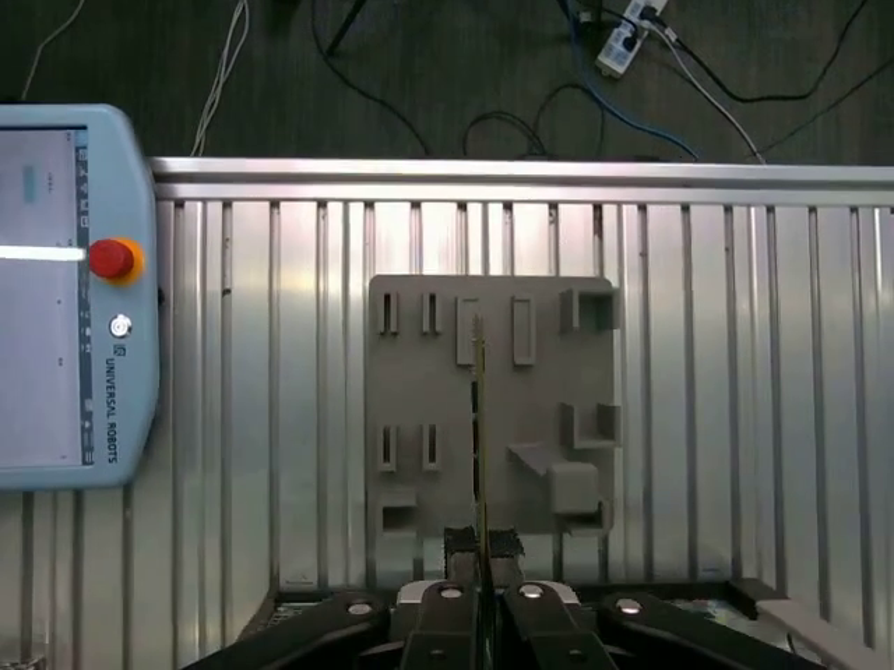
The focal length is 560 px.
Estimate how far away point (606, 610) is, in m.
0.11
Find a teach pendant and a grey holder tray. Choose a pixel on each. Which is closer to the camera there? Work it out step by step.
Teach pendant: pixel (56, 292), depth ≈ 42.0 cm
Grey holder tray: pixel (537, 391), depth ≈ 46.6 cm
Compare the depths: 42.0 < 46.6
Closer to the camera: teach pendant
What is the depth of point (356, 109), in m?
1.31
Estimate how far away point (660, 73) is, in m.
1.36
